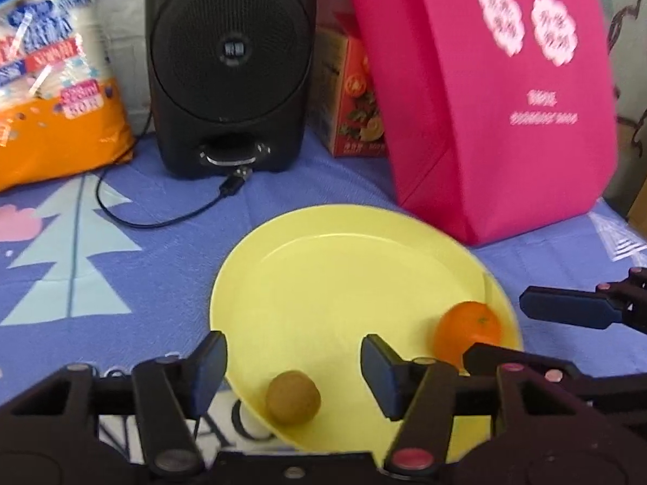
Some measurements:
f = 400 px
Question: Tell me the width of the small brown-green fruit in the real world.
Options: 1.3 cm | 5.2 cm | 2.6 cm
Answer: 2.6 cm

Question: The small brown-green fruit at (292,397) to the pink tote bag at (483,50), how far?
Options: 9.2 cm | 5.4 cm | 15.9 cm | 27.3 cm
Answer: 27.3 cm

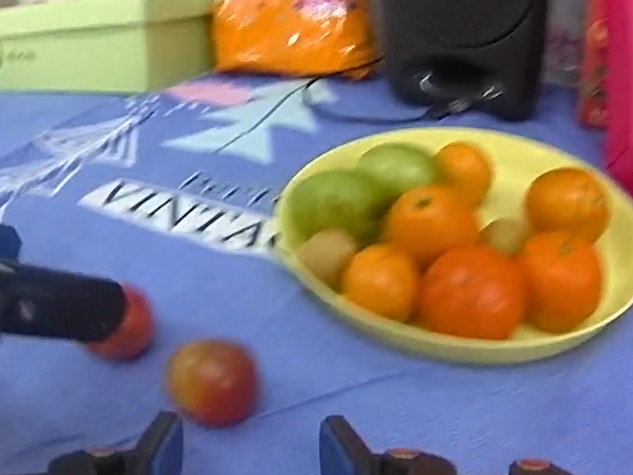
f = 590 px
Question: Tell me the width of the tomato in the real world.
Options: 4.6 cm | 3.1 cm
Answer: 3.1 cm

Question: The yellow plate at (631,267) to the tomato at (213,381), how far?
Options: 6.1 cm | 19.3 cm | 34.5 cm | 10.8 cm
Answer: 19.3 cm

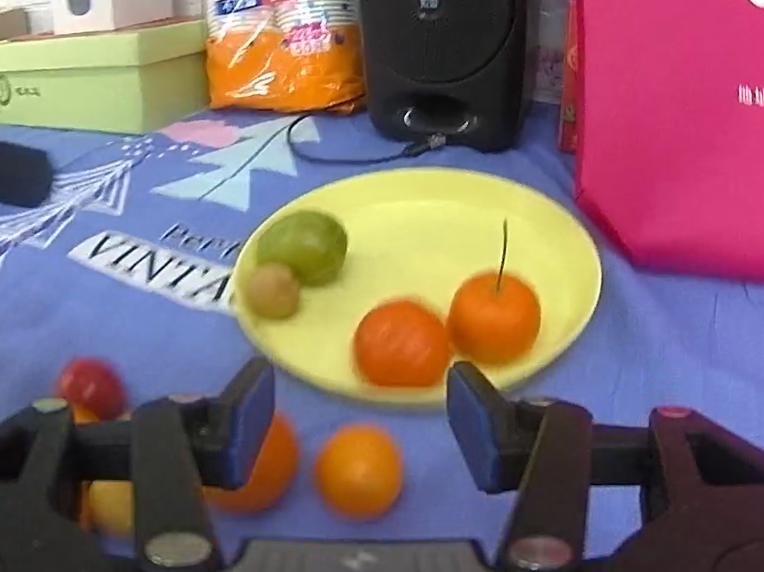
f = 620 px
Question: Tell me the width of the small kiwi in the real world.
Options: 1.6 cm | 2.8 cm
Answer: 2.8 cm

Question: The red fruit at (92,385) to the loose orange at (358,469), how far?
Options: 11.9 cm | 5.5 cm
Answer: 11.9 cm

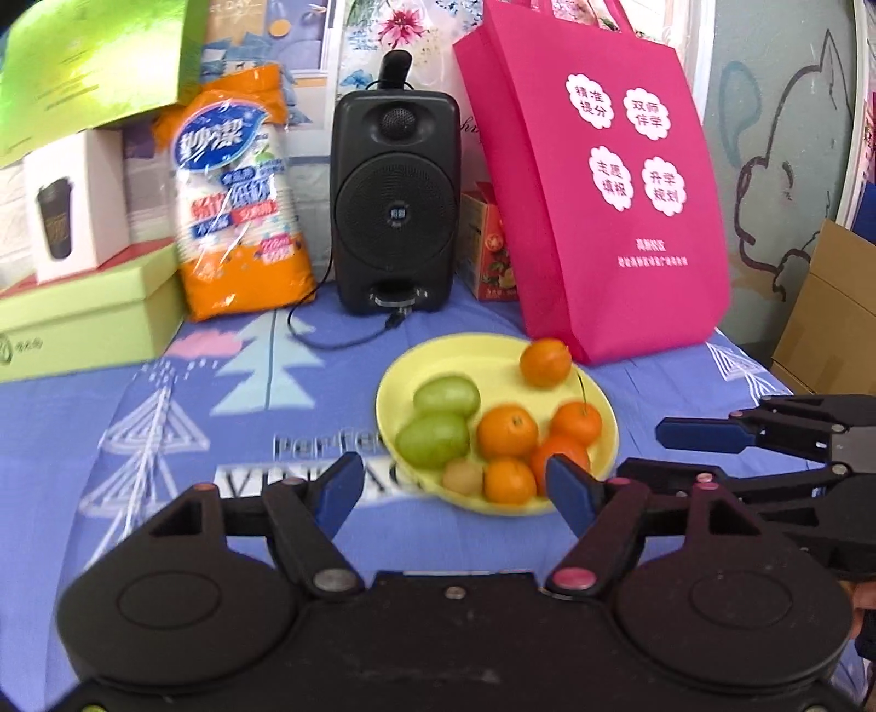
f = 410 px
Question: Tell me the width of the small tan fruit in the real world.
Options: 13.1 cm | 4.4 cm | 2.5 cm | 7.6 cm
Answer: 2.5 cm

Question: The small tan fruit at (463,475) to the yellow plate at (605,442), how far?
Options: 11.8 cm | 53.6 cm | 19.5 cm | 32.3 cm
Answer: 11.8 cm

